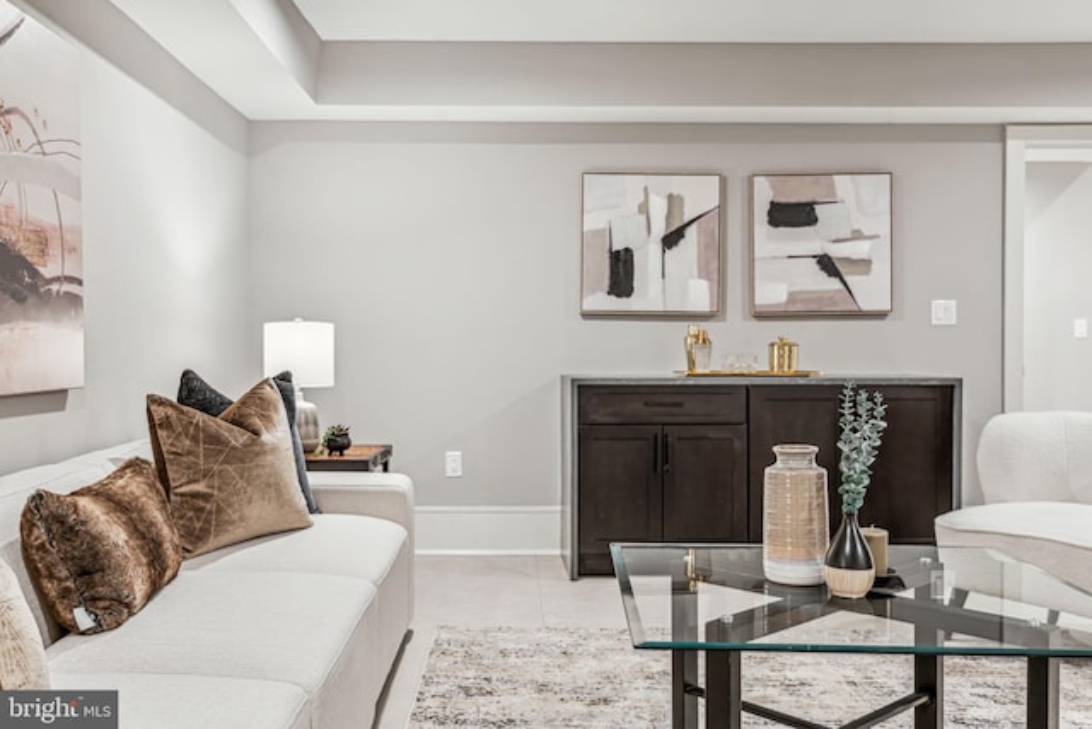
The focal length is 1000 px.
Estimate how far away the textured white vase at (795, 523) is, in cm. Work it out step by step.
Edges: (796, 443), (795, 586)
True span ≈ 32.2 cm
Span in the image = √((796 - 795)² + (586 - 443)²) = 143 px
Depth = focal length × true span / span in the image = 1000 × 32.2 / 143 = 225.2 cm
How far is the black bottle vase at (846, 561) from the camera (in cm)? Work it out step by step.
Edges: (849, 513), (849, 599)
True span ≈ 18.7 cm
Span in the image = 599 - 513 = 86 px
Depth = focal length × true span / span in the image = 1000 × 18.7 / 86 = 217.4 cm
